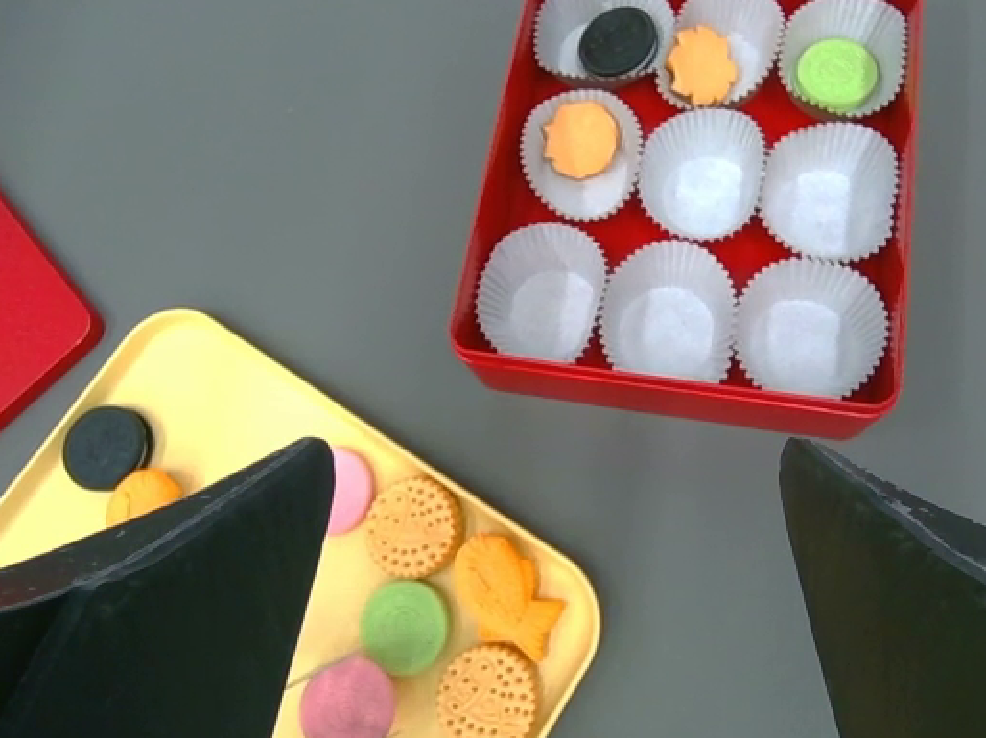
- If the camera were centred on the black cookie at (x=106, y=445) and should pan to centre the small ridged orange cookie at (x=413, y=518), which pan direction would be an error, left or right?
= left
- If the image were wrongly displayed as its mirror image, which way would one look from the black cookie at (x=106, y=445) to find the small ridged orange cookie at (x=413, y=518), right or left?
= left
